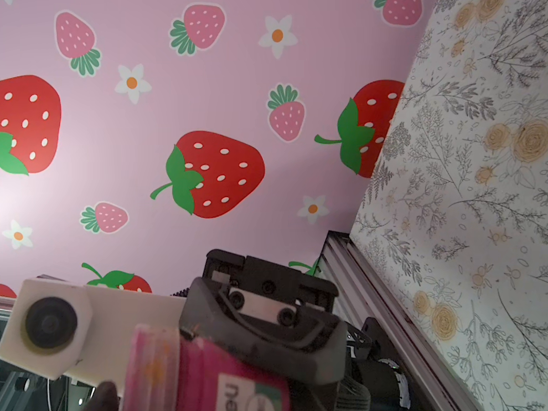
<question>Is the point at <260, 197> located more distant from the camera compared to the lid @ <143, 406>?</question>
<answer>Yes.</answer>
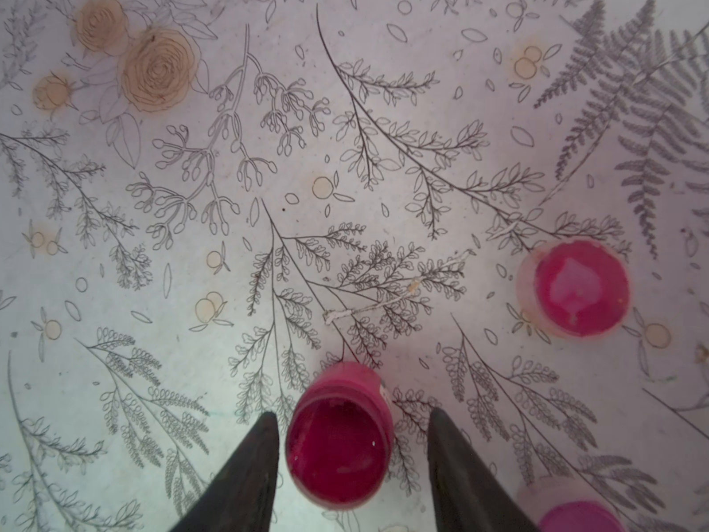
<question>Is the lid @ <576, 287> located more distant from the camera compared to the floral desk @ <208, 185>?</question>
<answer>No.</answer>
